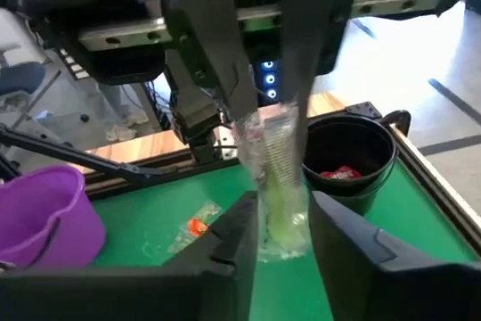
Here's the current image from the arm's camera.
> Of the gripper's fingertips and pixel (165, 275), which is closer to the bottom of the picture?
pixel (165, 275)
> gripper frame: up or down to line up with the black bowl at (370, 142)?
down
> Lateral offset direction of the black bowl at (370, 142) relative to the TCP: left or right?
right
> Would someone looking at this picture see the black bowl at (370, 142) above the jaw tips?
yes
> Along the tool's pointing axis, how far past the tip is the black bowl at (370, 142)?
approximately 14.3 inches
